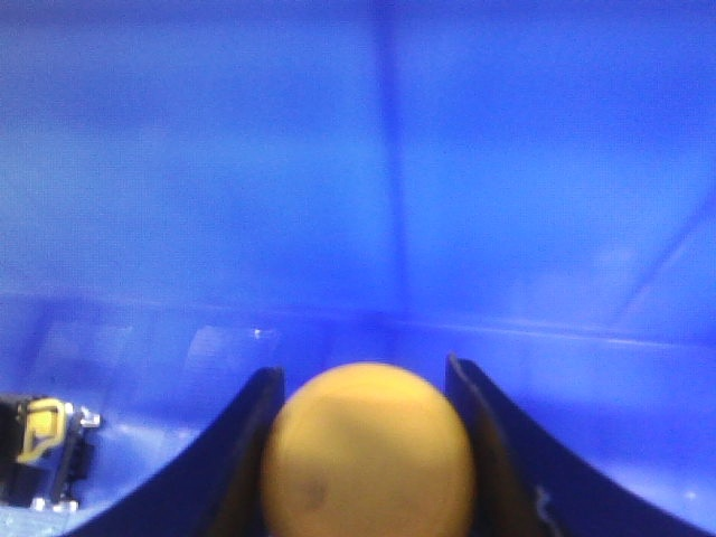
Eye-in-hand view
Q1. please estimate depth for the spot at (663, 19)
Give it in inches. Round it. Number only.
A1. 3

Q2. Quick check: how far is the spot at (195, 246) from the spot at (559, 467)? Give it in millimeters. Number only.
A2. 124

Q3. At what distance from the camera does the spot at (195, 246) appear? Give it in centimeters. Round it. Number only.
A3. 17

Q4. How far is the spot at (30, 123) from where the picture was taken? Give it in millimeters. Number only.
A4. 127

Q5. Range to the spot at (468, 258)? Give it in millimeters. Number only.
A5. 156

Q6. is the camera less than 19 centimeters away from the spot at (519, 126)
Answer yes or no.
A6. Yes.

